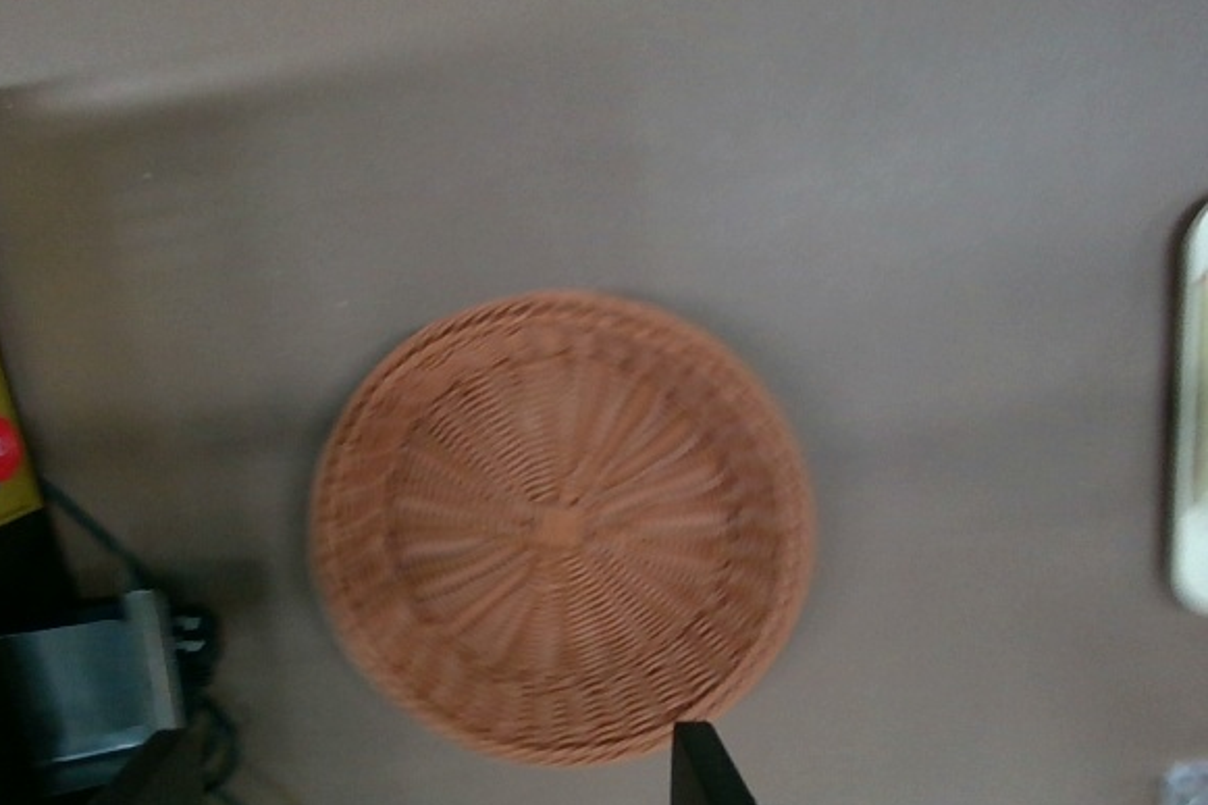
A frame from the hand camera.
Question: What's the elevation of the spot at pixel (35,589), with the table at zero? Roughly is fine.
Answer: 4 centimeters

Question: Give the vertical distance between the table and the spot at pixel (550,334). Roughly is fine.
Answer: 4 centimeters

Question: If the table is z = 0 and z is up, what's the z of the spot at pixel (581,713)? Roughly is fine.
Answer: 3 centimeters

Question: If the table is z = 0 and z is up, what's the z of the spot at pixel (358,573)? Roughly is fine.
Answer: 4 centimeters

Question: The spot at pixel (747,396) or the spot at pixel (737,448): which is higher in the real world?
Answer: the spot at pixel (747,396)

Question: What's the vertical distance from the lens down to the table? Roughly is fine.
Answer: 50 centimeters

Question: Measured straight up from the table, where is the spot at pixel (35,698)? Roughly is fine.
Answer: 6 centimeters

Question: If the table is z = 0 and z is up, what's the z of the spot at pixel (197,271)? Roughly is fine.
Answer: 0 centimeters

